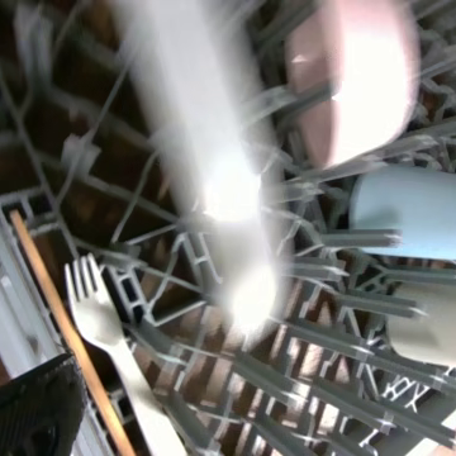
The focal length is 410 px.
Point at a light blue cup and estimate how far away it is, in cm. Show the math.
Pixel: (422, 217)
Edges: (418, 257), (428, 168)
Apparent span = sqrt((428 - 418)**2 + (257 - 168)**2) = 90 px
Actual span ~ 6.5 cm
Depth = focal length * actual span / apparent span = 410 * 6.5 / 90 = 29.6 cm
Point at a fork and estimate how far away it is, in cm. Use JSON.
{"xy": [110, 336], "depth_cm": 24.0}
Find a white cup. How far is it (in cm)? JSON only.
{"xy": [452, 326], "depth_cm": 30.6}
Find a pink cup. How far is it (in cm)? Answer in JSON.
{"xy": [355, 70], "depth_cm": 21.2}
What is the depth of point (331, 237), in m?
0.32
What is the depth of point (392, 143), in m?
0.30
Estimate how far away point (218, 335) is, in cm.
30.0
